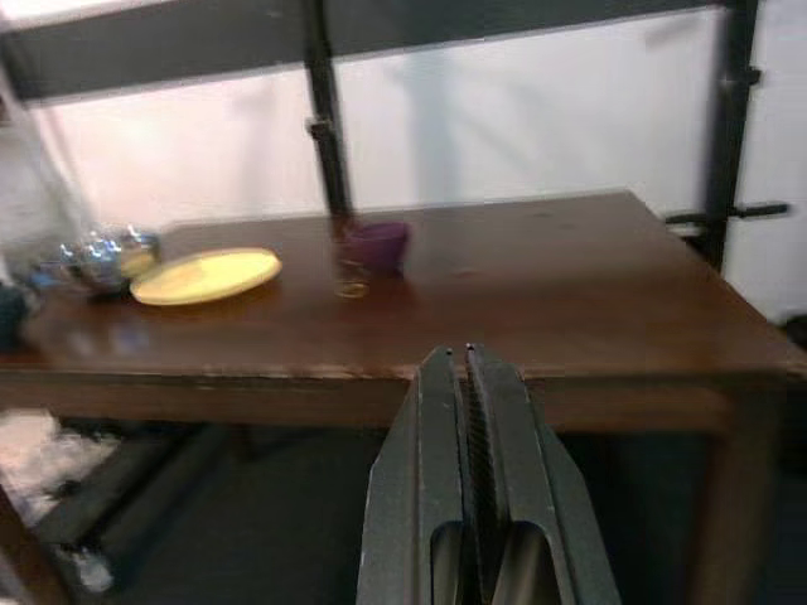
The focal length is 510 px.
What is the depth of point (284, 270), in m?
0.747
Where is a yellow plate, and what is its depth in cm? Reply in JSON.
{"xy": [208, 276], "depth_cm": 75.4}
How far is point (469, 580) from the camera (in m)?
0.066
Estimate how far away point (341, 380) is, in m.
0.449
